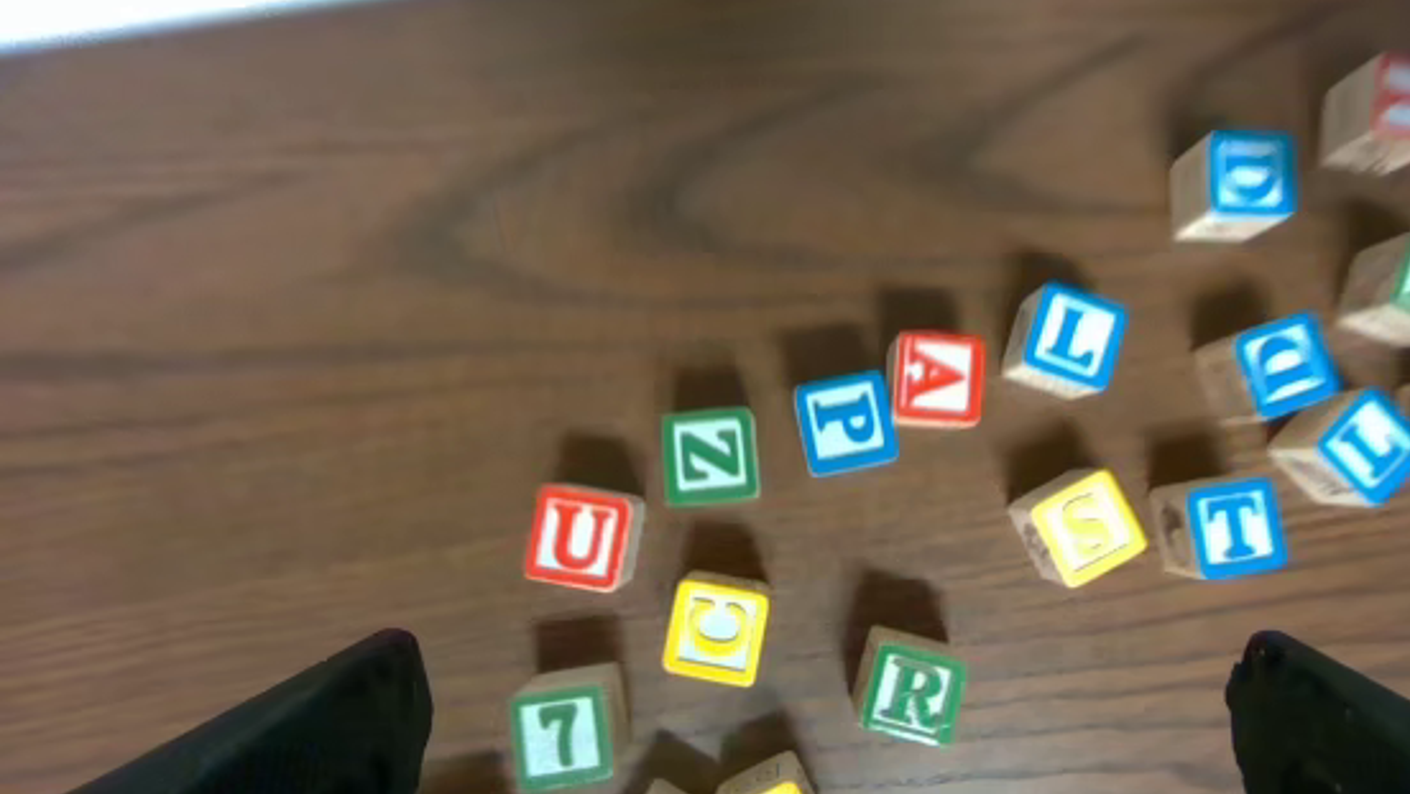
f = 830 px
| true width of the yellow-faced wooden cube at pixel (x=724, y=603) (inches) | 1.2 |
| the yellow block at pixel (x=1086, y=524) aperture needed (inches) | 1.2 |
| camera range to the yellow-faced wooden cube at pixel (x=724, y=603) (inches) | 10.6 |
